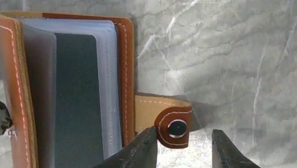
Along the viewing direction, how far away is the card holder at (15, 91)?
Options: 321 mm | 147 mm
147 mm
Checking: how far is the surface at (296, 18) from my camera right now?
Options: 229 mm | 129 mm | 73 mm
129 mm
I'm wondering how far the surface at (221, 7) is from the dark grey card at (76, 106).
Options: 154 mm | 273 mm | 87 mm | 49 mm
87 mm
What depth would a depth sensor at the camera report for the dark grey card at (76, 106)?
Options: 164 mm | 78 mm | 346 mm
164 mm
